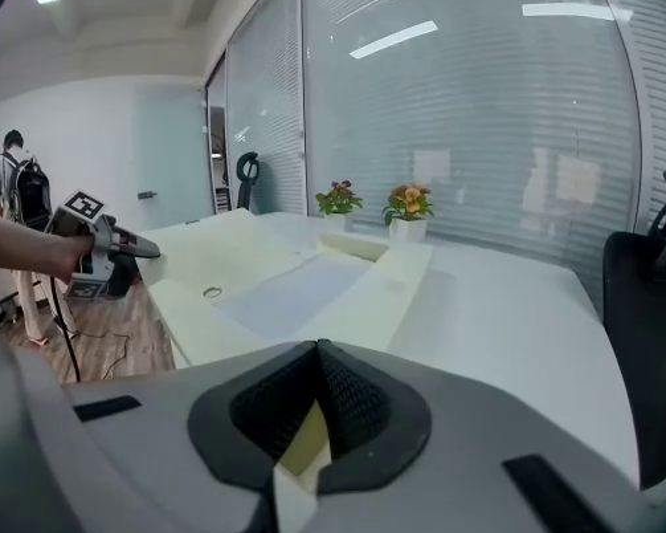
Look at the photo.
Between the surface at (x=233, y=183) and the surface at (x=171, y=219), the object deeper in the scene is the surface at (x=171, y=219).
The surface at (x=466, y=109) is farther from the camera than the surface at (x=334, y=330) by 8 inches.
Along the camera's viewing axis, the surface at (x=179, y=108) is 59 inches out.
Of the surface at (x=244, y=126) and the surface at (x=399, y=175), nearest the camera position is the surface at (x=399, y=175).
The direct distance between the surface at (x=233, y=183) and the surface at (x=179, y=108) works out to 58 inches.
